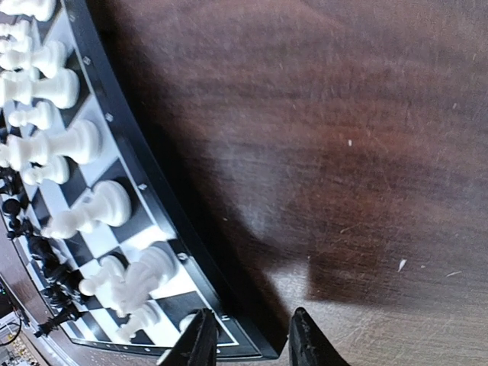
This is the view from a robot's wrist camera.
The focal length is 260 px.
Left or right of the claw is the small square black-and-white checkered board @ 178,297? Left, judging by the image.
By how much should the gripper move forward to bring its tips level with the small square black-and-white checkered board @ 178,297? Approx. 1.2 centimetres.
